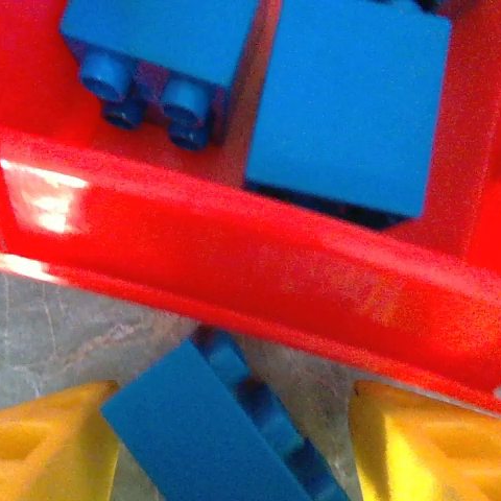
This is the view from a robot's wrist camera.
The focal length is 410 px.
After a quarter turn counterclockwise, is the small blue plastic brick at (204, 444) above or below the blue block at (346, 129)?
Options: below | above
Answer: below
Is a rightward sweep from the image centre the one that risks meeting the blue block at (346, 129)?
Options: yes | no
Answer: yes
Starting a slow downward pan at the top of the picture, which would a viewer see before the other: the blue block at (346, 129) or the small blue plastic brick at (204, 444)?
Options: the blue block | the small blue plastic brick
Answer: the blue block
